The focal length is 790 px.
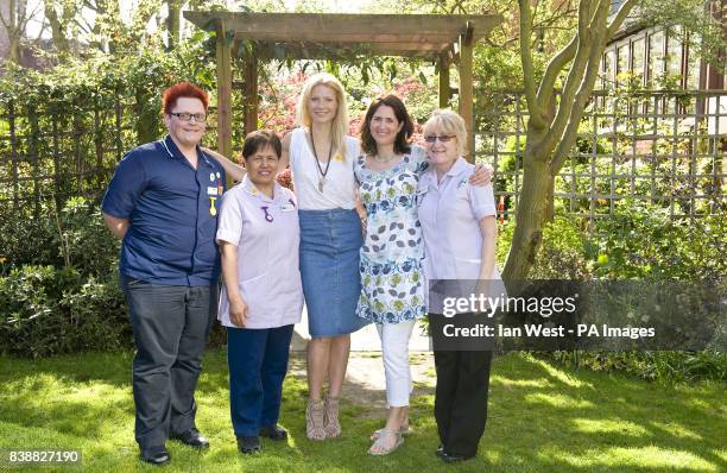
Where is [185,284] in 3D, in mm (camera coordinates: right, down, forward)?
(-811, 220, 3629)

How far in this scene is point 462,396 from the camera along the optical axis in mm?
3643

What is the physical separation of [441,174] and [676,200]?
3846mm

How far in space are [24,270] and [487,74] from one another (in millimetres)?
5689

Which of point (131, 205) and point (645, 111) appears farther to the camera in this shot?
point (645, 111)

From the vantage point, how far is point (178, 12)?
13.9 meters

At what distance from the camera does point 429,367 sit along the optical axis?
560cm

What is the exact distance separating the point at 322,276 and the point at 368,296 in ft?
0.84

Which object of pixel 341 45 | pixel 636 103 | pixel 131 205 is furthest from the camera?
pixel 636 103

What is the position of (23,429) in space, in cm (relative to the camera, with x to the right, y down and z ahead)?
(-176, 100, 410)

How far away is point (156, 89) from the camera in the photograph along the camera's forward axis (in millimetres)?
6770

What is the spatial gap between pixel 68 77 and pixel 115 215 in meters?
4.01

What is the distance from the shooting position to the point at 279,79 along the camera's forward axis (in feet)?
38.1

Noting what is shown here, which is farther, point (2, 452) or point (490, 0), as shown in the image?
point (490, 0)

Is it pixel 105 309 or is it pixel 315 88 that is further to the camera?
pixel 105 309

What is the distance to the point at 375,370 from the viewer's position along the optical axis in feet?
18.1

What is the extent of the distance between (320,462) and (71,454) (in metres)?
1.16

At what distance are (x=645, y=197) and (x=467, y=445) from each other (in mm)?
4751

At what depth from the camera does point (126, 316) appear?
6.05m

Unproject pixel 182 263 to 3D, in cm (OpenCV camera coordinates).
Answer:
(-82, 12, 360)

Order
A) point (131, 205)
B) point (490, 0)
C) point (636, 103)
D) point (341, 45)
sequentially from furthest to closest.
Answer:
point (490, 0) > point (636, 103) > point (341, 45) > point (131, 205)

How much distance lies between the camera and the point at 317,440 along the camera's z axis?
4.05 metres

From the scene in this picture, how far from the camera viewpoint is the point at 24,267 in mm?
5891
